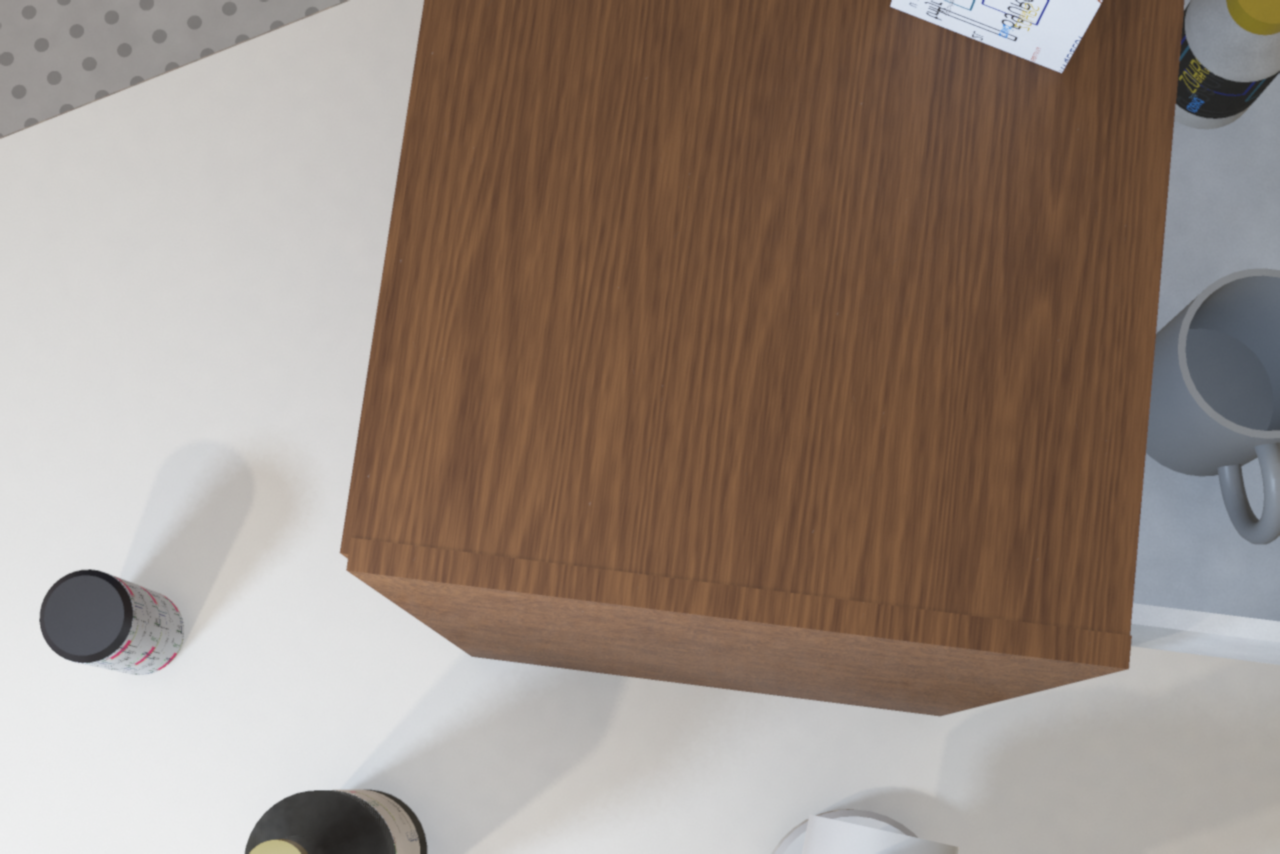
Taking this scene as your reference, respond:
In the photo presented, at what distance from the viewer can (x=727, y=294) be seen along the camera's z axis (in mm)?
782

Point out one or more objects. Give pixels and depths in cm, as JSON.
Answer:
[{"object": "mug", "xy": [1230, 386], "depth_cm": 89.5}]

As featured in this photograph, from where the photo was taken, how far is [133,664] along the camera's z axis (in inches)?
47.55

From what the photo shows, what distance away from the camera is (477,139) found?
79.4cm

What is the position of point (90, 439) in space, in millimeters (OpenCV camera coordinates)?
(-350, 8, 1301)

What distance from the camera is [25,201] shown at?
4.360 feet

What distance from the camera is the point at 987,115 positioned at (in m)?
0.794

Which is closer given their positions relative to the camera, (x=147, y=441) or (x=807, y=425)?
(x=807, y=425)

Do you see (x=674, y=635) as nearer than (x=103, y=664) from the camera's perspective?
Yes

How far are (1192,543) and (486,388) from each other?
32.5 centimetres

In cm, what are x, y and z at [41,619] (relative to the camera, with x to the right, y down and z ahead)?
(-33.7, 10.8, 115.0)

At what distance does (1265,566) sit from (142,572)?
709 mm

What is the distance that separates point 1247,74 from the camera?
2.787 ft

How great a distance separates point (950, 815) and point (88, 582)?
534 millimetres

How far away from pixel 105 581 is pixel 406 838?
22.4 cm

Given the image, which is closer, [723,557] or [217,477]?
[723,557]

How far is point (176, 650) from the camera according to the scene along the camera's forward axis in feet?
4.154

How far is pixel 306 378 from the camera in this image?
1307 millimetres
